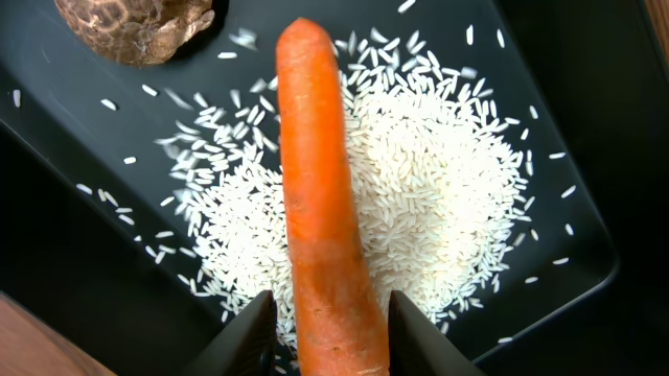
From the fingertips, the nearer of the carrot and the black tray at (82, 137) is the carrot.
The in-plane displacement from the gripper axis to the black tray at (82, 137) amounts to 91 mm to the left and 35 mm up.
